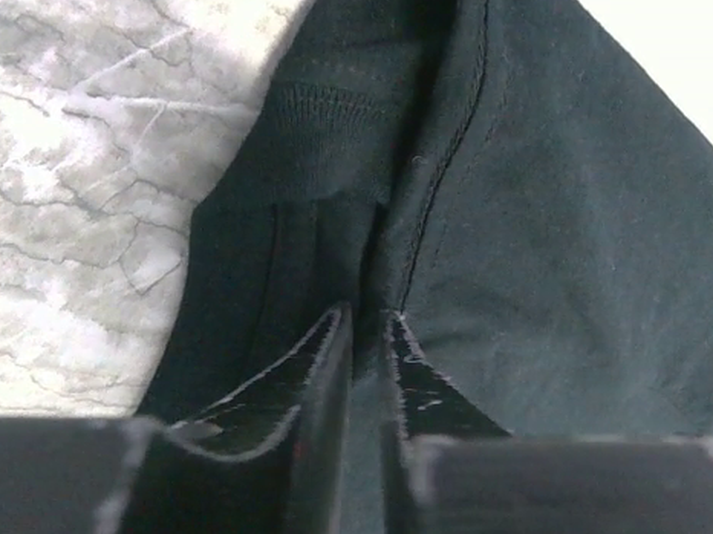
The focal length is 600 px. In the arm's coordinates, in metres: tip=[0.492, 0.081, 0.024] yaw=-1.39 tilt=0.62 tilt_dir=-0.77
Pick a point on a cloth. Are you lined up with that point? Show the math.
Cloth: at (406, 184)
Where the gripper would land if lowered vertically: (364, 321)
Gap right in the image ≈ 0.010 m
Gap up in the image ≈ 0.036 m
Image right, in the arm's axes = (cos(yaw), sin(yaw)) = (cos(-1.39), sin(-1.39)) = (0.180, -0.984)
Image up, in the arm's axes = (-sin(yaw), cos(yaw)) = (0.984, 0.180)
Move = gap right × image right + gap up × image up = 0.010 × (0.180, -0.984) + 0.036 × (0.984, 0.180) = (0.037, -0.003) m
Target = tip + move = (0.492, 0.081) + (0.037, -0.003) = (0.529, 0.078) m
Length of the move = √(0.037² + (-0.003)²) = 0.037 m
Lined up (within 0.02 m)? 0.037 ≥ 0.02, so no
